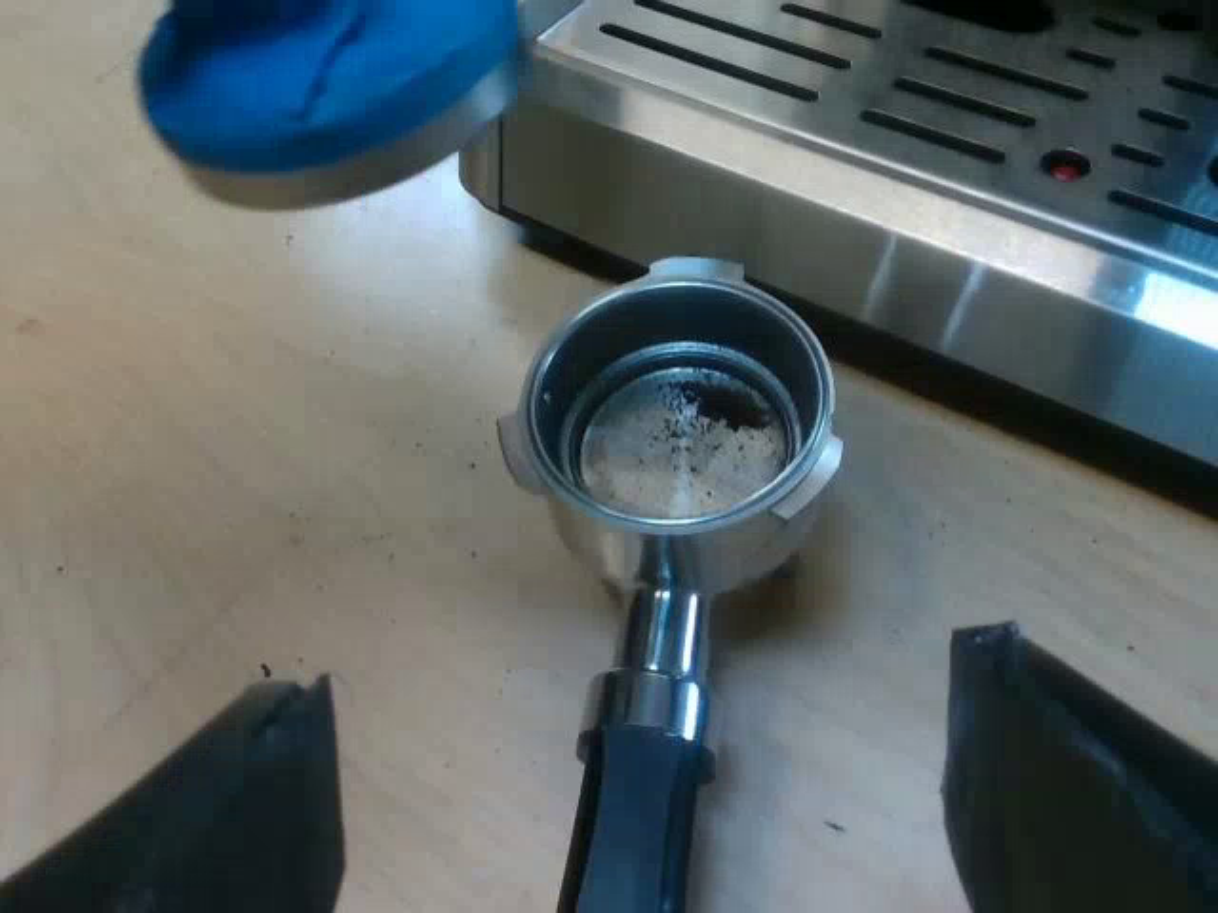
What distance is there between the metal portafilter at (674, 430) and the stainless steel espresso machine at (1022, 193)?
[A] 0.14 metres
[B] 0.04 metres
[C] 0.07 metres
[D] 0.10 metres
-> D
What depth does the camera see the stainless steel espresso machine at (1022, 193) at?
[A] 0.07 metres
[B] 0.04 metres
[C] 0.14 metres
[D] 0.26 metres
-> D
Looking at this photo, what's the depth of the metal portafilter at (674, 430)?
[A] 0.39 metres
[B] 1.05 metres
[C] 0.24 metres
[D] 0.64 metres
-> C
